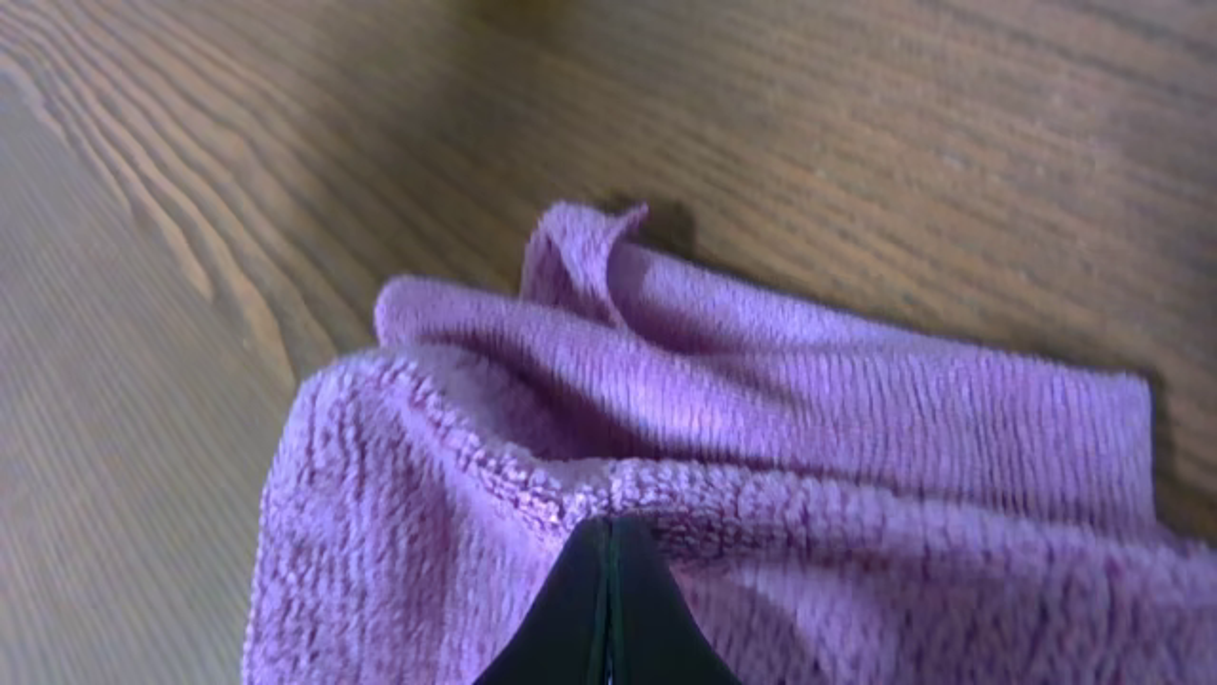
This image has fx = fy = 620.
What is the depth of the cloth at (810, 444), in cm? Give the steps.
Real size ≈ 16.4 cm
Edges: (282, 444), (1149, 444)
Apparent size = 1149 − 282 = 867 px
Depth = focal length × real size / apparent size = 620 × 16.4 / 867 = 11.7 cm
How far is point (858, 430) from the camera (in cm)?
12.6
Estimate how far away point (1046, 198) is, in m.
0.141
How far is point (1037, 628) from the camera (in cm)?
11.0
